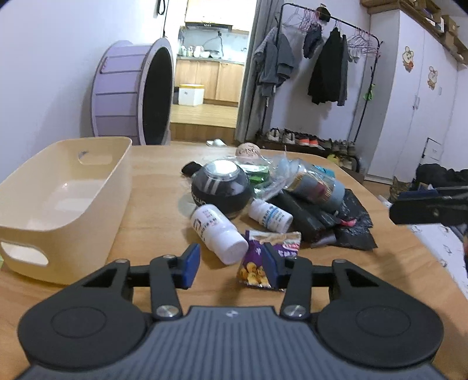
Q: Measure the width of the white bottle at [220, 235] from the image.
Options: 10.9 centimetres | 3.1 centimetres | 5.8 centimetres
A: 3.1 centimetres
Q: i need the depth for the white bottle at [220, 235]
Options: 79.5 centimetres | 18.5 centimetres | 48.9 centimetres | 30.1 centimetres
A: 18.5 centimetres
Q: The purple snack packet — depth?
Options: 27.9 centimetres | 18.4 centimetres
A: 18.4 centimetres
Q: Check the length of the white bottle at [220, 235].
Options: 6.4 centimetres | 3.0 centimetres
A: 6.4 centimetres
